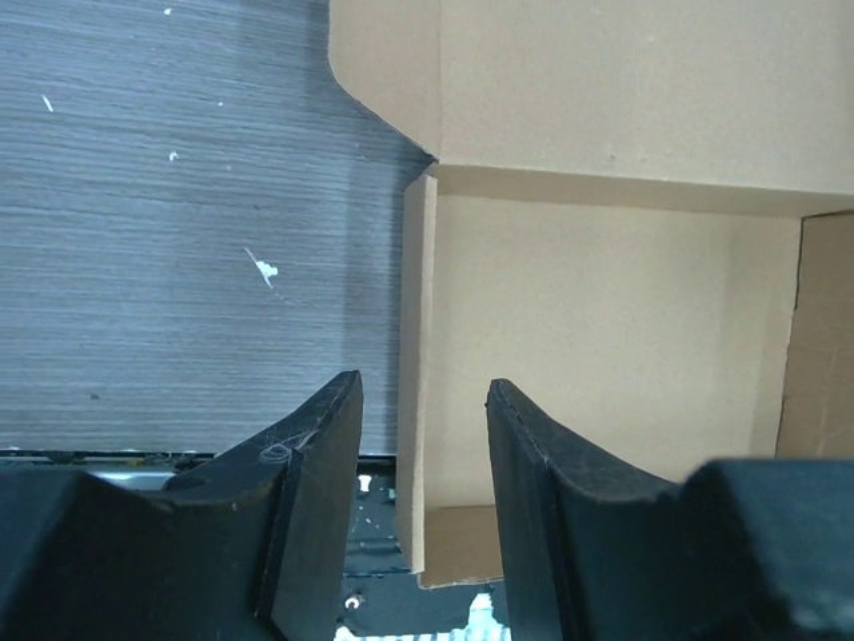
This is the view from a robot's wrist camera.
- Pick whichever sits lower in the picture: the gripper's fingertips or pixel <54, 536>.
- Pixel <54, 536>.
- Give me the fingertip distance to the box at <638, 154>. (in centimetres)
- 16 centimetres.
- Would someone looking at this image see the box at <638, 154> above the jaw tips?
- Yes.
